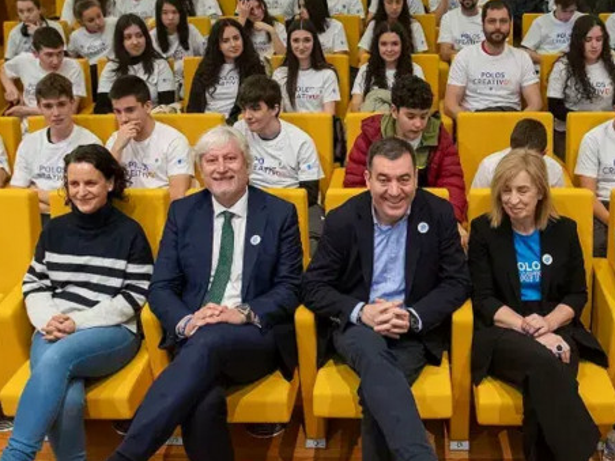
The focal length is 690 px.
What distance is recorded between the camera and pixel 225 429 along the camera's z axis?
2.18 metres

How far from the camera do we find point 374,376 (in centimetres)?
207

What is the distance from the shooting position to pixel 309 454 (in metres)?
2.58

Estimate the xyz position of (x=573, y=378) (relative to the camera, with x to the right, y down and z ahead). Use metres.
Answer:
(0.81, 0.45, 2.03)

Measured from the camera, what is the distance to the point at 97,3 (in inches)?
204

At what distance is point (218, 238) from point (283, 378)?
53 centimetres

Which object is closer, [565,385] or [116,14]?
[565,385]

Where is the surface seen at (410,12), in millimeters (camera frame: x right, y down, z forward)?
(770, -1623, 5051)

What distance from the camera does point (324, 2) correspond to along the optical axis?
187 inches

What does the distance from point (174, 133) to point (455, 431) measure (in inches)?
71.3

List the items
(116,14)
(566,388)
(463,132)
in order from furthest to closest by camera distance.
(116,14)
(463,132)
(566,388)

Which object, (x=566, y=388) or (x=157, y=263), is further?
(x=157, y=263)

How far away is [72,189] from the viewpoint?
242 cm

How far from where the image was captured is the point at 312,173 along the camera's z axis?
128 inches

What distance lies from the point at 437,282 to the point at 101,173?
1.21 m

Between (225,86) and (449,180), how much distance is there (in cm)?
175

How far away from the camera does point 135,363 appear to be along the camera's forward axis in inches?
97.9

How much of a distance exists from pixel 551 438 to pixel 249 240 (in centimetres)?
116

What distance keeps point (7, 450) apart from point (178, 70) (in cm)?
308

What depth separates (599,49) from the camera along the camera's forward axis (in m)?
3.64

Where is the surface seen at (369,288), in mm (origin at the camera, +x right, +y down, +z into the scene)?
(215, 198, 2345)

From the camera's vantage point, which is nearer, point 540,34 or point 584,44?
point 584,44

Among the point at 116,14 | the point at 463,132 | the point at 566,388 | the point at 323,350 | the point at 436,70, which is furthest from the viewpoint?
the point at 116,14
